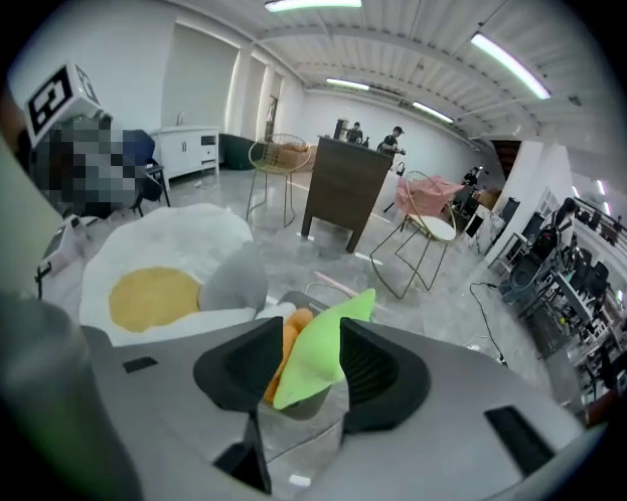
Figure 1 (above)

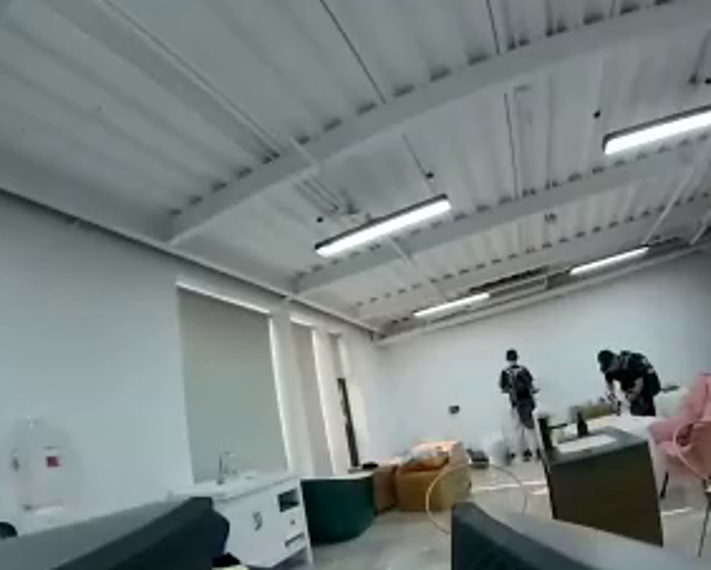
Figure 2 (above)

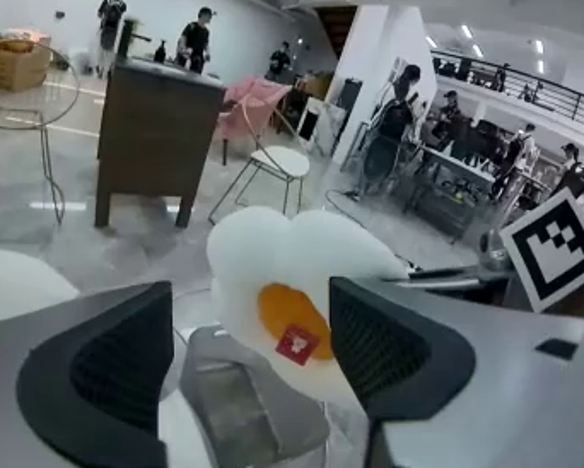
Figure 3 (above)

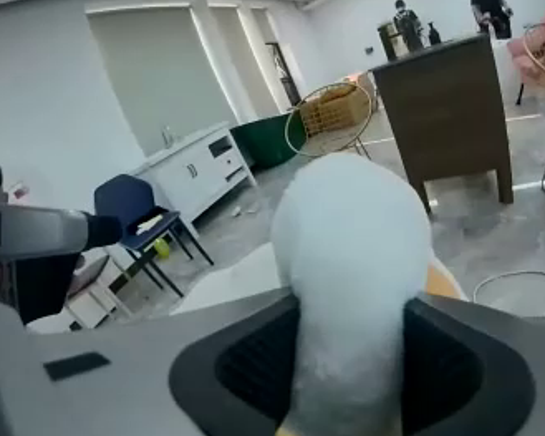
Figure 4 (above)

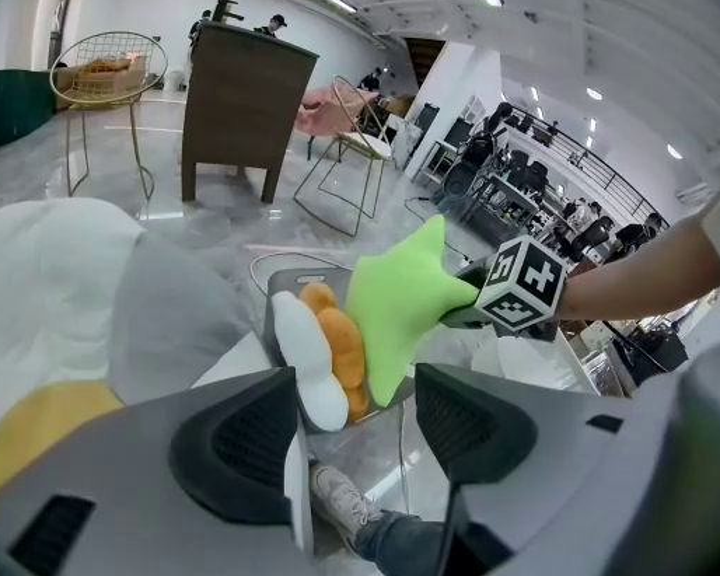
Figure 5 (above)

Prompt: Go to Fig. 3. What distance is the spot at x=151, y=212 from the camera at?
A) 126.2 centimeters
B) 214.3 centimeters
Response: A

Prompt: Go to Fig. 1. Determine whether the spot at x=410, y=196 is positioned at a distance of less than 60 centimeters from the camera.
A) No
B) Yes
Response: A

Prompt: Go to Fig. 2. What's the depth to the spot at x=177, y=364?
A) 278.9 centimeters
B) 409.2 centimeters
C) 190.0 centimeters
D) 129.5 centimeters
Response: A

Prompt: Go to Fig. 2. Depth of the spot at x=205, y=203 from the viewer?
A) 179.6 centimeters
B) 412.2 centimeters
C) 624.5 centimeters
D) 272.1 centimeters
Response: D

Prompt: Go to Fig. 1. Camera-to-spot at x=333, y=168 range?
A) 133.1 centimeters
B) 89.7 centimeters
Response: B

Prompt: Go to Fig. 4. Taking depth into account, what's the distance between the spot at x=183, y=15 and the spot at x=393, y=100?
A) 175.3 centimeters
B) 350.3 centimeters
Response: B

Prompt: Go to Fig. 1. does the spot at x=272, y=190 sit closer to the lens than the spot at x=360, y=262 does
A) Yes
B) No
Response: B

